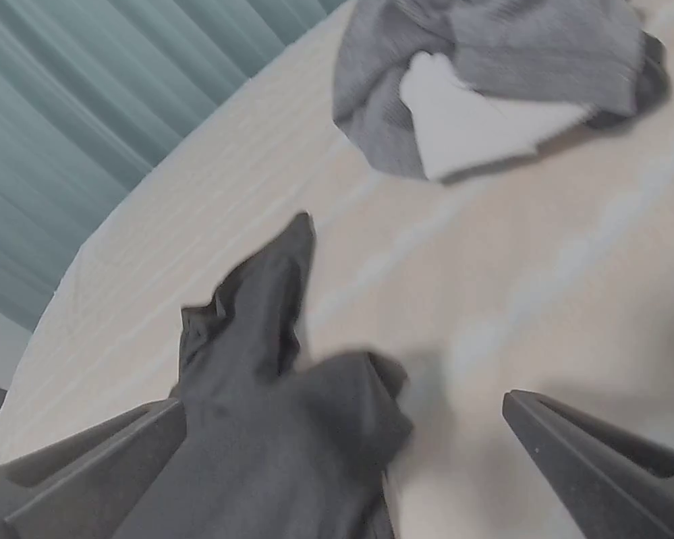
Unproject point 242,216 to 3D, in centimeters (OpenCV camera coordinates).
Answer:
(-9.9, -5.4, 35.5)

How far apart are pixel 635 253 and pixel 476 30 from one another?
0.121m

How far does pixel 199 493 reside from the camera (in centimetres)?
16.3

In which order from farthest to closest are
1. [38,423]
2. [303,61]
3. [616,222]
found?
[303,61] > [38,423] > [616,222]

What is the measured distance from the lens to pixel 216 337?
0.242 metres

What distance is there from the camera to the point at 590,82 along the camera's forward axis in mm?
117

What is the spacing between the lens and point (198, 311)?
0.244 m

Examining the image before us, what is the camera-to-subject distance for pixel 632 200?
4.83 inches

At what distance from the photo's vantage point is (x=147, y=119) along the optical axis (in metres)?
1.247

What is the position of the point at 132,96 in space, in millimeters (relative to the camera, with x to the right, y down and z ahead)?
(-828, -675, 1171)

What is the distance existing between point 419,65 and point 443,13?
1.66 inches

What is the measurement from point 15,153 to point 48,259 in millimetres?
631

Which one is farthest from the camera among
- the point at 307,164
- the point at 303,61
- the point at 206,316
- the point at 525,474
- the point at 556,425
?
the point at 303,61

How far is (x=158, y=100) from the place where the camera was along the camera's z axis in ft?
3.953

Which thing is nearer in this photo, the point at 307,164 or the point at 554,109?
the point at 554,109

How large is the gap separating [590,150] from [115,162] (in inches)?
65.90

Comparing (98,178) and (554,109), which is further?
(98,178)

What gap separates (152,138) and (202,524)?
151.5 centimetres

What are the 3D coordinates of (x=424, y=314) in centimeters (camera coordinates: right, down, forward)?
(4.1, 2.1, 16.3)

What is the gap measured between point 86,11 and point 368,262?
1.516 metres

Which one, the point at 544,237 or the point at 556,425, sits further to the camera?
the point at 544,237

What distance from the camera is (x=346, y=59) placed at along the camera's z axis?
0.807 feet

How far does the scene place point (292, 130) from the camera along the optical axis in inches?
16.47
